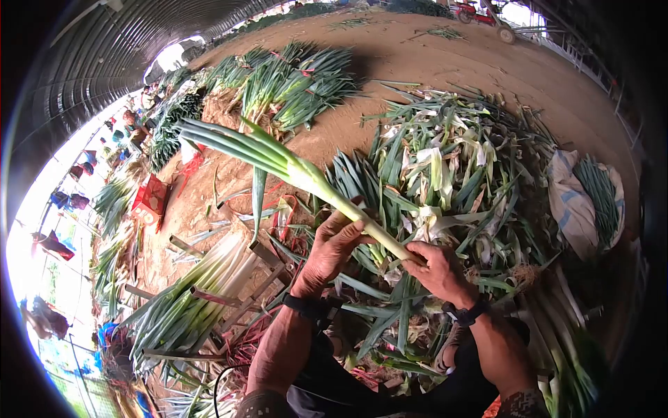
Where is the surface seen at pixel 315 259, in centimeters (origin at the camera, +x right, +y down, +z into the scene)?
(-2.5, 8.3, 34.0)

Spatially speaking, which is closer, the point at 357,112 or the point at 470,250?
the point at 470,250

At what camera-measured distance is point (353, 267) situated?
2.820 ft

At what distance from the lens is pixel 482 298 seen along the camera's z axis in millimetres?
251

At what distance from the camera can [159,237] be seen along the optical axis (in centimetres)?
132.4

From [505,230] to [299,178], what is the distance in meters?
0.865

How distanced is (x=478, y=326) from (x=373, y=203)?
720mm

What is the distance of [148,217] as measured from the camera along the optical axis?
1.387 meters

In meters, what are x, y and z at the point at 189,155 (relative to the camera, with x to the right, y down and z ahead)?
(-1.366, -0.506, 1.697)

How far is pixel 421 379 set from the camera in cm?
55.8

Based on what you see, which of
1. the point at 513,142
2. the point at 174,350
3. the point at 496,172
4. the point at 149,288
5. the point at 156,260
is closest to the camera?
the point at 174,350

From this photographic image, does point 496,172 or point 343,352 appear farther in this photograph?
point 496,172

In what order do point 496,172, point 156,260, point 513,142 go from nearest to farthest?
point 496,172 < point 513,142 < point 156,260

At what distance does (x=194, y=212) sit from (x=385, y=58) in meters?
2.481

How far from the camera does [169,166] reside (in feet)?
6.304

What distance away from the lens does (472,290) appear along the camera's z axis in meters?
0.267

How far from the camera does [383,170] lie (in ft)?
3.274

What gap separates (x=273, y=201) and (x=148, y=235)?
1.382 m

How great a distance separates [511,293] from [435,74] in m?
1.956

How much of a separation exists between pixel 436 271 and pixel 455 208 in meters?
0.544

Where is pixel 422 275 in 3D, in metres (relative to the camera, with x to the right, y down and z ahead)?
(0.151, 0.111, 0.317)

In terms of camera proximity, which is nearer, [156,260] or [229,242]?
[229,242]

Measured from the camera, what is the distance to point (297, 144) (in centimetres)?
137.2
